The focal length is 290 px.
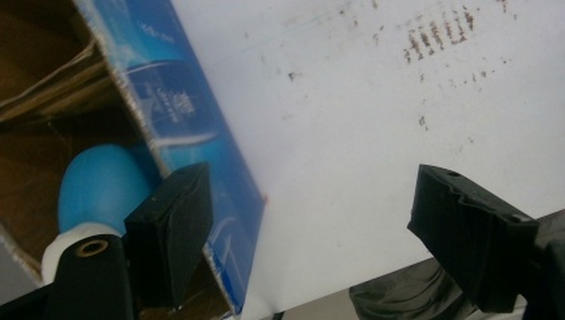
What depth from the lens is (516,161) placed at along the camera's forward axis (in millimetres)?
317

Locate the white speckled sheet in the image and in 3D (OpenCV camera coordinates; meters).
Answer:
[360, 114], at (0.082, -0.047, 0.303)

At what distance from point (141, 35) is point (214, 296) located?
0.543ft

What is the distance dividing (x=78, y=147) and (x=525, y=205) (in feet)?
1.485

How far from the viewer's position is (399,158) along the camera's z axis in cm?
31.4

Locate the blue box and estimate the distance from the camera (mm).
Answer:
(193, 154), 180 mm

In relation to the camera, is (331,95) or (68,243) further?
(331,95)

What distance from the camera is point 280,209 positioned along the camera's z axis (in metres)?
0.327

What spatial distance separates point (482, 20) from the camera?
28.2cm

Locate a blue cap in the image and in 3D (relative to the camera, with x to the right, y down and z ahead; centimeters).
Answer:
(99, 186), at (-9.2, 1.3, 14.5)

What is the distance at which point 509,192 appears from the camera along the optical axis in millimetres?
326

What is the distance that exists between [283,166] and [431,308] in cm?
37.7

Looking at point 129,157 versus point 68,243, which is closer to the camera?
point 68,243

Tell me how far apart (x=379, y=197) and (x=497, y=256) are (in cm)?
26.7

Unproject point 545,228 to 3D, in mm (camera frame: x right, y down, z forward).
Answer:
(386, 100, 422)

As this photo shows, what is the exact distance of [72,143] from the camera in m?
0.218

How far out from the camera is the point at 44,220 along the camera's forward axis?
0.176m

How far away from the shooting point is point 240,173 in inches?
10.76

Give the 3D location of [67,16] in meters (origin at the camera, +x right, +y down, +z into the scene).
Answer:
(-0.200, -0.133, 0.269)

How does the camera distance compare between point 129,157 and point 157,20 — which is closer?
point 129,157
